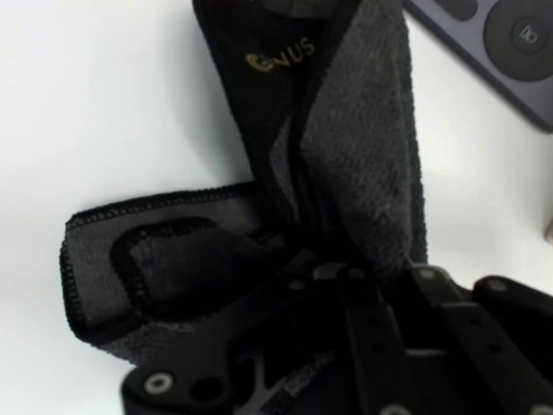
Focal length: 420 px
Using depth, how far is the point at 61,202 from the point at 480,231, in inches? 7.3 inches
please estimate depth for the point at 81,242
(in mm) 177 millimeters
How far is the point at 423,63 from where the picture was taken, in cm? 18.7 centimeters
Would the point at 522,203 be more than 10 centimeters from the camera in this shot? yes
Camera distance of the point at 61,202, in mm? 187 millimeters
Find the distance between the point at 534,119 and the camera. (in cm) 18.4 centimeters
